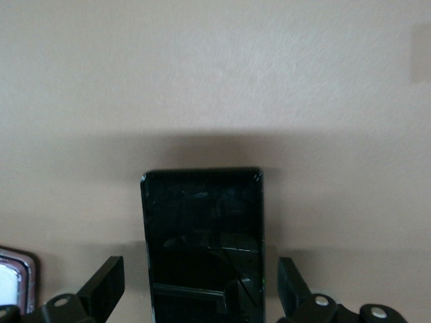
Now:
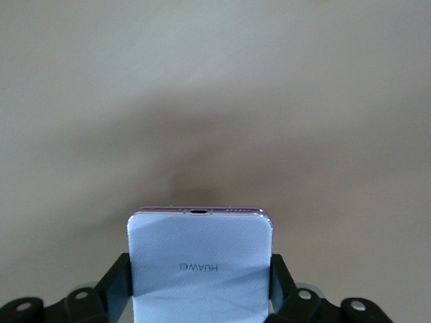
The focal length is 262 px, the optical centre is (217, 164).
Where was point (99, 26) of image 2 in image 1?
[122, 23]
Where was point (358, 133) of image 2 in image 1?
[415, 278]
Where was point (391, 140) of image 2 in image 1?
out of view
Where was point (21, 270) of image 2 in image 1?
out of view
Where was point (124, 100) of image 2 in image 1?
[119, 119]
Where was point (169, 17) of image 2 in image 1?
[210, 39]
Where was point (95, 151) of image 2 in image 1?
[63, 165]
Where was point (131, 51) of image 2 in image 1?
[148, 64]
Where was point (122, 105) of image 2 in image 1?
[114, 124]
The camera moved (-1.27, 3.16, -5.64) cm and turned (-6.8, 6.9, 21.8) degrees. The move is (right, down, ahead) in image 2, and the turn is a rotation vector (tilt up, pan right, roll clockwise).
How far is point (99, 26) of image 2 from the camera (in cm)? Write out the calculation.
In image 1: (122, 23)
Lens distortion: small
Without the rotation = (122, 23) rotated by (6.8, -6.9, -21.8) degrees = (17, 29)
Shift in x = 17 − 99 = -82 px
Pixels from centre = 17 − 217 = -200 px
Depth = (focal length × move right − pixels from centre × move ahead) / shift = (262 × (-1.27) − (-200) × (-5.64)) / (-82) = (-332.74 − 1128) / (-82) = -1460.74 / (-82) = 17.8 cm
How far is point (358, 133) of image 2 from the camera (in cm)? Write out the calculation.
In image 1: (415, 278)
Lens distortion: small
Without the rotation = (415, 278) rotated by (6.8, -6.9, -21.8) degrees = (385, 170)
Shift in y = 170 − 133 = 37 px
Pixels from centre = 170 − 164 = 6 px
Depth = (focal length × move down − pixels from centre × move ahead) / shift = (262 × 3.16 − 6 × (-5.64)) / 37 = (827.92 − (-33.84)) / 37 = 861.76 / 37 = 23.3 cm
